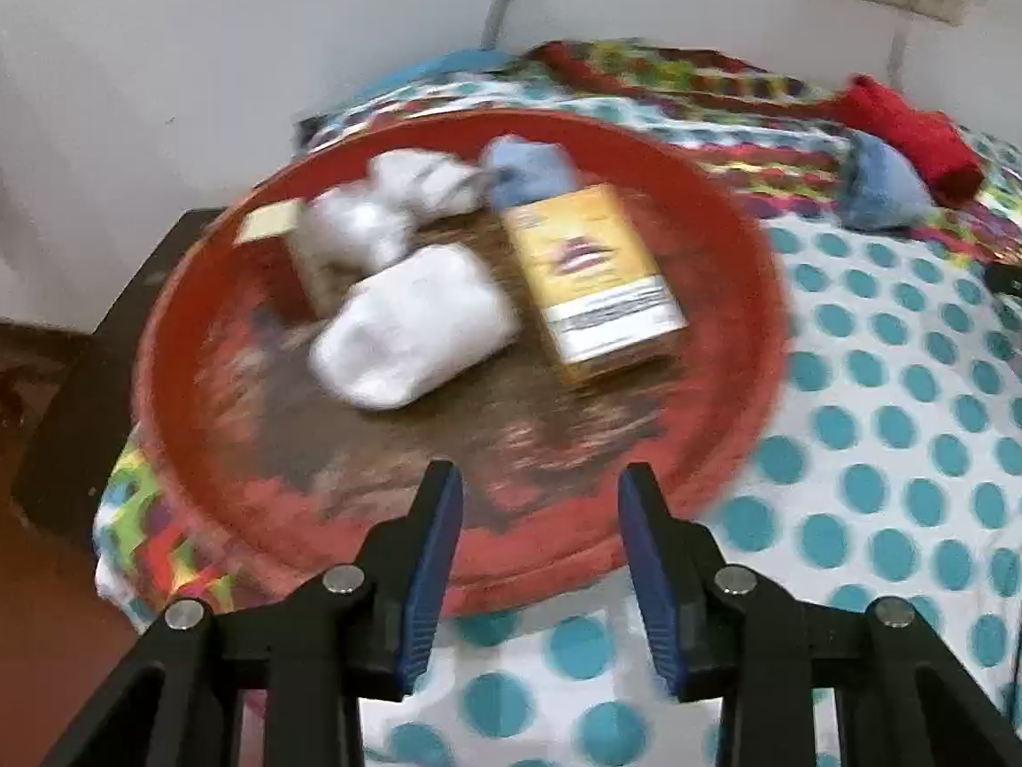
The way the red tray seen at (279, 476) must go, vertically in the frame, to land at the yellow box seen at (608, 312) is up.
To place the cloth seen at (431, 315) at the yellow box seen at (608, 312), the robot would have to move it horizontally to the right in the image.
Since the yellow box seen at (608, 312) won't move, the red tray seen at (279, 476) must go to the right in the image to meet it.
